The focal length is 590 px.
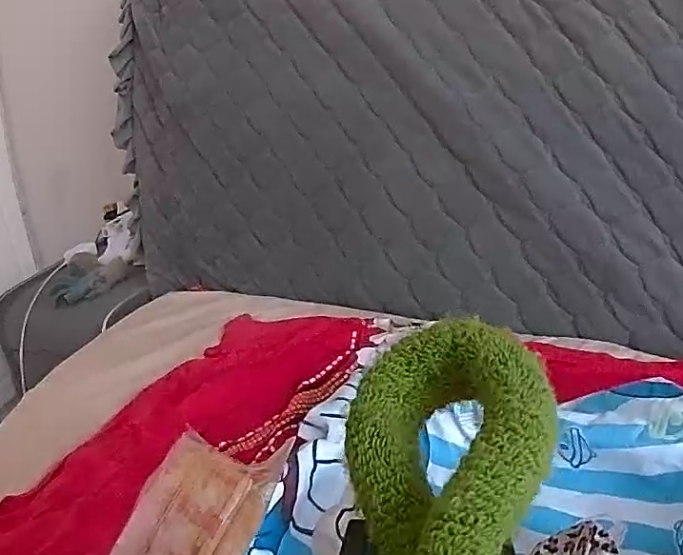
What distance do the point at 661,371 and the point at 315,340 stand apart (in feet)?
1.140

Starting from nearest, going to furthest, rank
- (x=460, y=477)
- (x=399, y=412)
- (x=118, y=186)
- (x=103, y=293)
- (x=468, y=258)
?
1. (x=460, y=477)
2. (x=399, y=412)
3. (x=468, y=258)
4. (x=103, y=293)
5. (x=118, y=186)

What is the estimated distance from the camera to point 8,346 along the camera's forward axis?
3.386ft

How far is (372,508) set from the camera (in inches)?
4.12

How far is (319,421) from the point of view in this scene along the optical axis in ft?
1.384

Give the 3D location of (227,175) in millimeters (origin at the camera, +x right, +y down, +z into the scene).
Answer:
(-157, -142, 784)

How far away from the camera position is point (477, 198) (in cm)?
63.3

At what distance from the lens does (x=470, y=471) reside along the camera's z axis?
3.72 inches

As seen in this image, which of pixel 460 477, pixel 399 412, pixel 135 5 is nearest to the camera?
pixel 460 477

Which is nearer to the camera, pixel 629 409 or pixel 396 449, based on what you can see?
pixel 396 449

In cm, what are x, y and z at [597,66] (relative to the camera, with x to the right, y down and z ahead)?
(25.2, -23.0, 53.8)

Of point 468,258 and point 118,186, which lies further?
point 118,186

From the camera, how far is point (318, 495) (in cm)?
39.2

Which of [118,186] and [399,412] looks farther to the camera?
[118,186]

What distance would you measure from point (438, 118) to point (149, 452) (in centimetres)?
45.3

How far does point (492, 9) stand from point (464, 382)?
57.8cm

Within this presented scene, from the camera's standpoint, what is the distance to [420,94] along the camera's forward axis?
0.636 metres

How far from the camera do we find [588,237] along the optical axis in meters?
0.579

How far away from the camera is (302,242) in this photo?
2.475 feet

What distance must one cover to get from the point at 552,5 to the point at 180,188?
55.4 cm

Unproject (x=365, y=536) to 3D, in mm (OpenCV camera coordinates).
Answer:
(4, 48, 101)

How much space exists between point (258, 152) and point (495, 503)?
70.7 centimetres

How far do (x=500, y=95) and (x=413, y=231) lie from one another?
18.8 centimetres
